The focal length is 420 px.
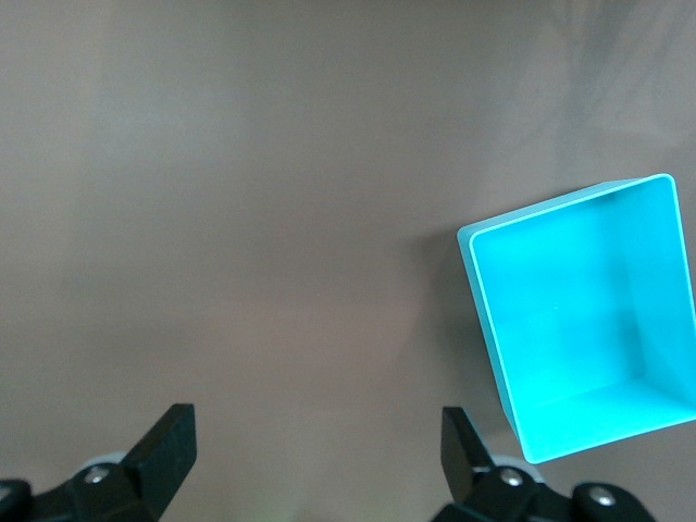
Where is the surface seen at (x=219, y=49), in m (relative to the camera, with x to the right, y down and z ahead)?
(-0.168, -0.273, 0.534)

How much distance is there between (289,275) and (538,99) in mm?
409

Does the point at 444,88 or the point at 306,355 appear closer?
the point at 444,88

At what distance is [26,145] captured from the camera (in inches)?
21.87

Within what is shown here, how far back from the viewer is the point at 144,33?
52.9 centimetres

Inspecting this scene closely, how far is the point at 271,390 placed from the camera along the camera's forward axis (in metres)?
0.630

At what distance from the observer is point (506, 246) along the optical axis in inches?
23.02

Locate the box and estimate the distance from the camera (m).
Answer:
[486, 314], 0.526 m

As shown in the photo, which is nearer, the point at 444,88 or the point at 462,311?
the point at 444,88

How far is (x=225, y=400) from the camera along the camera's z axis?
63.3 centimetres

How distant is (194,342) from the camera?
613mm

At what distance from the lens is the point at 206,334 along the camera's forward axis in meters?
0.611

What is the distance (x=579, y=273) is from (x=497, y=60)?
0.313 metres

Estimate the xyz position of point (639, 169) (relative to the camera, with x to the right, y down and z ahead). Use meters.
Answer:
(0.395, -0.128, 0.569)

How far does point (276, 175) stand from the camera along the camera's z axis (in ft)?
1.860

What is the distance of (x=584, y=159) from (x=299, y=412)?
54.5 cm

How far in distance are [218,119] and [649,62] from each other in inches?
22.35
